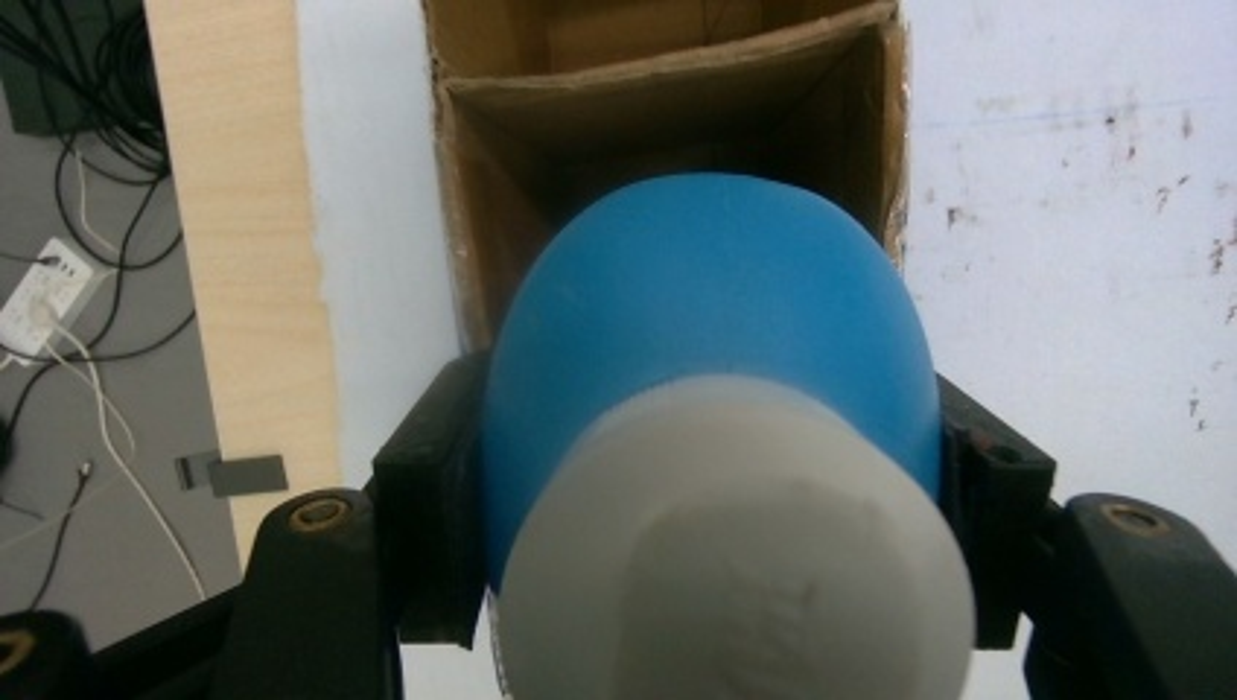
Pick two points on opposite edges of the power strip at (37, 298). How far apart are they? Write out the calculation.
Physical span ≈ 10.8 cm
Opposite edges: (17, 285), (72, 323)
Span in pixels = √((72 − 17)² + (323 − 285)²) = 67 px
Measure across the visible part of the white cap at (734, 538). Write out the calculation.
Physical span ≈ 3.9 cm
Opposite edges: (517, 538), (952, 538)
Span in pixels = 952 − 517 = 435 px
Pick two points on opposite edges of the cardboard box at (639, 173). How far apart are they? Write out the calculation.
Physical span ≈ 9.9 cm
Opposite edges: (441, 173), (902, 173)
Span in pixels = 902 − 441 = 461 px
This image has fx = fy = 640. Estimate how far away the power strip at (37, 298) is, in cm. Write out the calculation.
Depth = focal length × physical span / span in pixels = 640 × 10.8 / 67 = 103.2 cm
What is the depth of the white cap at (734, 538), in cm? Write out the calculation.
Depth = focal length × physical span / span in pixels = 640 × 3.9 / 435 = 5.7 cm
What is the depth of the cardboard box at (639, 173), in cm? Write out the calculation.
Depth = focal length × physical span / span in pixels = 640 × 9.9 / 461 = 13.7 cm
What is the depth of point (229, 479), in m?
0.357
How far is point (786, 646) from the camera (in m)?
0.054
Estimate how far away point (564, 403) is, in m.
0.076
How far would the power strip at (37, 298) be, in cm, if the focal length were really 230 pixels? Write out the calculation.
Depth = focal length × physical span / span in pixels = 230 × 10.8 / 67 = 37.1 cm
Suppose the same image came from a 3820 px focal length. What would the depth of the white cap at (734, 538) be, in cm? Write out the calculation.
Depth = focal length × physical span / span in pixels = 3820 × 3.9 / 435 = 34.2 cm
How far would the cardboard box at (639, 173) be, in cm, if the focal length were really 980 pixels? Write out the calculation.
Depth = focal length × physical span / span in pixels = 980 × 9.9 / 461 = 21.0 cm
